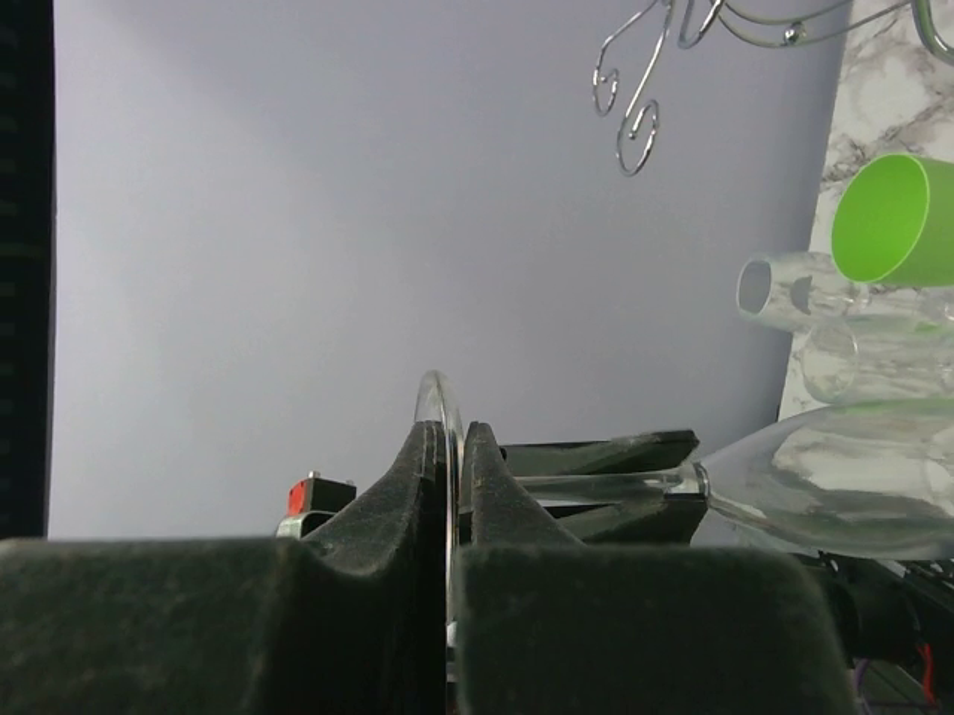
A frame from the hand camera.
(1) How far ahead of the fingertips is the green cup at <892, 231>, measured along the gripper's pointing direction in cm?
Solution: Looks like 24.2 cm.
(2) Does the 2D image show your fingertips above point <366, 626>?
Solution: Yes.
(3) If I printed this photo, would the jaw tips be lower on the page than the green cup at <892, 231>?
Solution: Yes.
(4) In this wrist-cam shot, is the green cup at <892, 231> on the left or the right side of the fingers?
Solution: right
